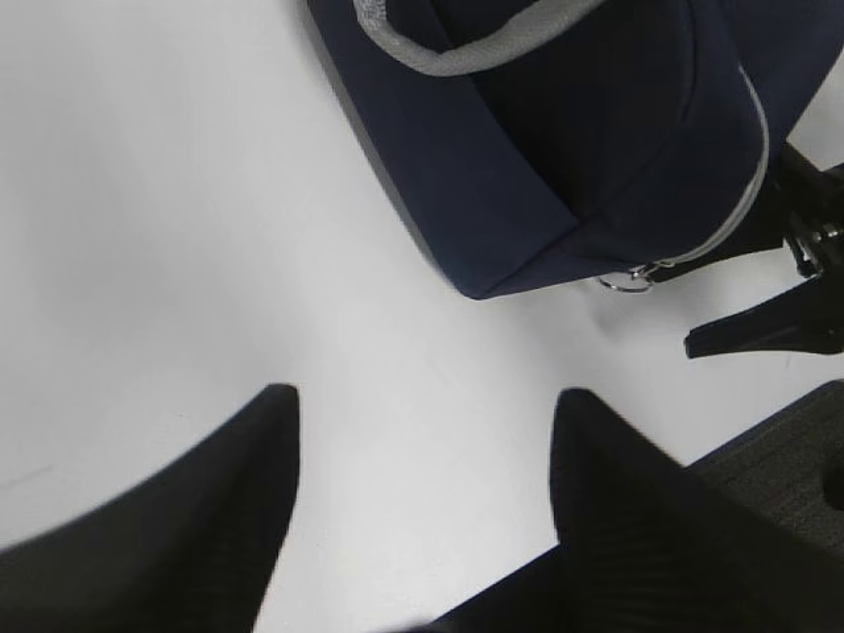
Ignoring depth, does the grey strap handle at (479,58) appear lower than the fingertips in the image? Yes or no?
no

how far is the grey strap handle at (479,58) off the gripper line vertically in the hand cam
up by 2.7 inches

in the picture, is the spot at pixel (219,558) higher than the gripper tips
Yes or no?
no

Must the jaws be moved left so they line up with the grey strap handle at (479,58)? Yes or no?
no

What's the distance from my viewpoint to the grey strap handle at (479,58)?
roughly 9.9 inches

